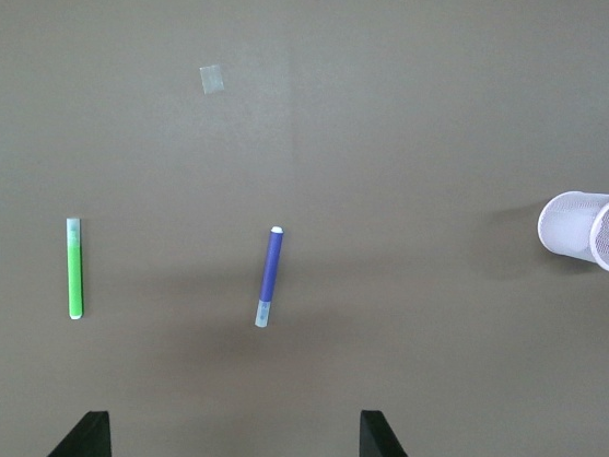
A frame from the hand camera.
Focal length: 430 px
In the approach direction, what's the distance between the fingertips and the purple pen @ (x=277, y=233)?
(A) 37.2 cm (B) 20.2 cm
A
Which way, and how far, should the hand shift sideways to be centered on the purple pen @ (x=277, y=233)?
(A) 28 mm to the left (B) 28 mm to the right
B
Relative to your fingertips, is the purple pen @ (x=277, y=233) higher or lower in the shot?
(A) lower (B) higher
B
